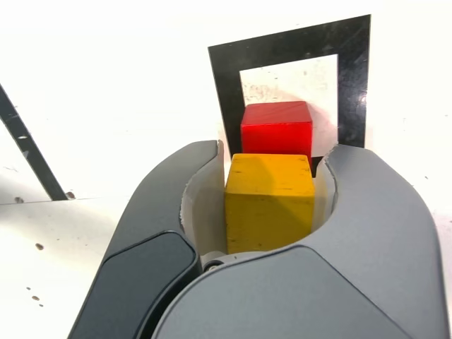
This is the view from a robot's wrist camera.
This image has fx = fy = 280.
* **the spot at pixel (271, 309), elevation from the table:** 0.158m
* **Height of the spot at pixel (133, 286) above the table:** 0.153m
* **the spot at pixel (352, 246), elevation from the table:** 0.141m
